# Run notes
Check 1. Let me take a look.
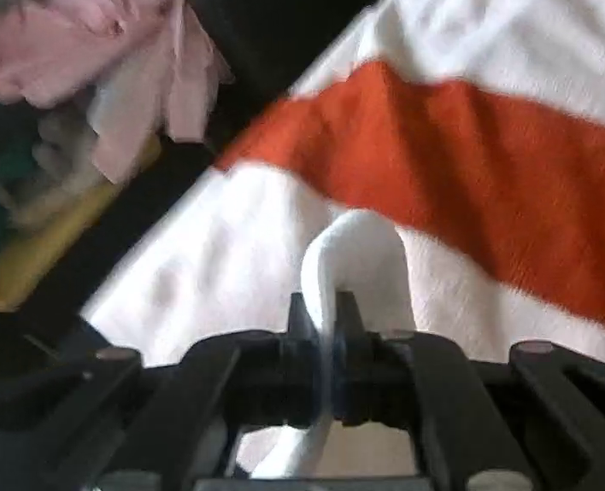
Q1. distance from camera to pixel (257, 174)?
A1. 0.326 meters

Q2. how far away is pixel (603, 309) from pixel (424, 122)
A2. 0.133 meters

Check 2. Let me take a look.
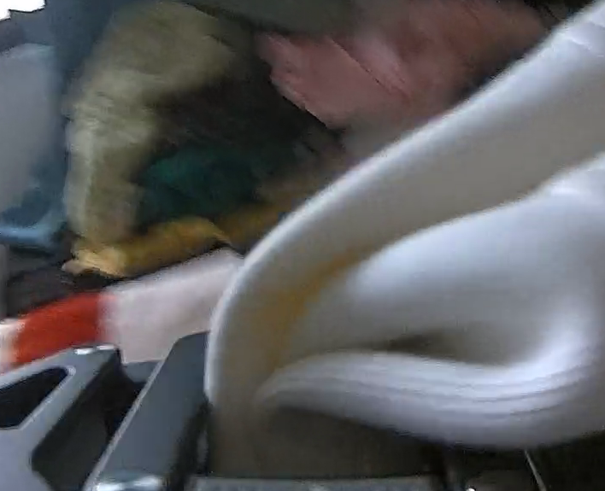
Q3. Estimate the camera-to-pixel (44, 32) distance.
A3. 1.385 meters

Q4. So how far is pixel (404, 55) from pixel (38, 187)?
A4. 0.903 meters

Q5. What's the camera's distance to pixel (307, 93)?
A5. 1.208 meters

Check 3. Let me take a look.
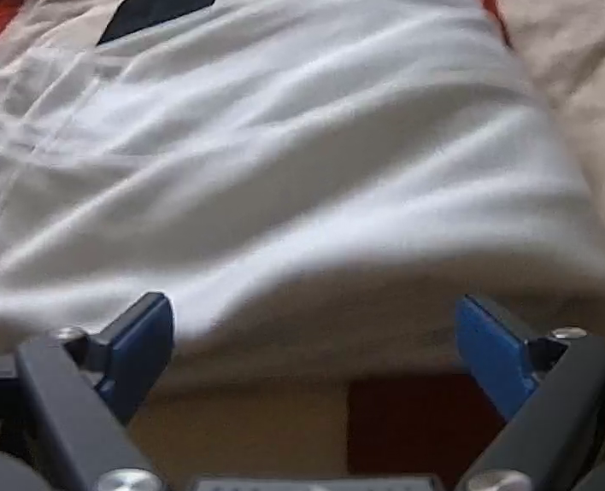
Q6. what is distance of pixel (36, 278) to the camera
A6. 0.277 meters

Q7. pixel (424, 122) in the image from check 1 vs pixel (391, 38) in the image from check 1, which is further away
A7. pixel (391, 38) in the image from check 1

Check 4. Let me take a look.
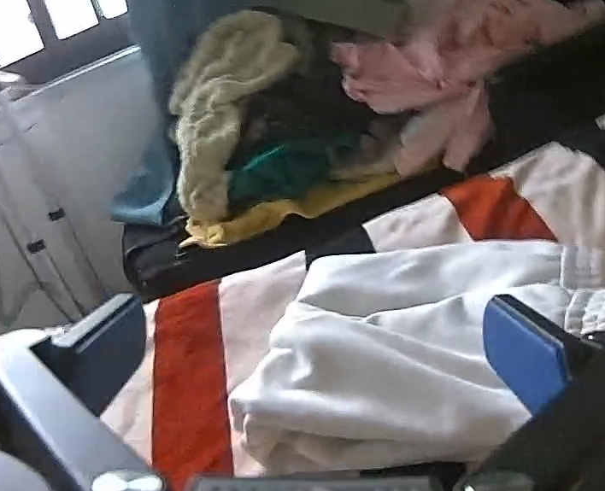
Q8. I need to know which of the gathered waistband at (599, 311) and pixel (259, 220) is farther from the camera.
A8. pixel (259, 220)

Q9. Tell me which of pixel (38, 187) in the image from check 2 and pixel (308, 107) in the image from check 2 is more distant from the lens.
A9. pixel (38, 187) in the image from check 2

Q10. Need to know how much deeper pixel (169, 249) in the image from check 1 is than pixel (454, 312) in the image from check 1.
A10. 0.087 meters

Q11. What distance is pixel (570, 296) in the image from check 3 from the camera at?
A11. 0.210 meters

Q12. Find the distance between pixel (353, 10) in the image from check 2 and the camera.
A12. 1.342 meters

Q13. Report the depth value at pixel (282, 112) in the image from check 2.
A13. 1.228 meters

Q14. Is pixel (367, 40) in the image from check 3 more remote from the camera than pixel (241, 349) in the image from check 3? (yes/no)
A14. yes

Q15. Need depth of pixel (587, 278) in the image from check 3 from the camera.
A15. 0.206 meters

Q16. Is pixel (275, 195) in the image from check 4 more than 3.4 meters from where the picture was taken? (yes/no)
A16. no

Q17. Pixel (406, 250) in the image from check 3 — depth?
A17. 0.212 meters

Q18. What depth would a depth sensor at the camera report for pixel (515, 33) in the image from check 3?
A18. 0.367 meters

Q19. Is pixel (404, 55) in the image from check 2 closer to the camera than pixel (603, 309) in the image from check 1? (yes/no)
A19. no

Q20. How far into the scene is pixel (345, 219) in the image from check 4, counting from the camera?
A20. 1.412 meters

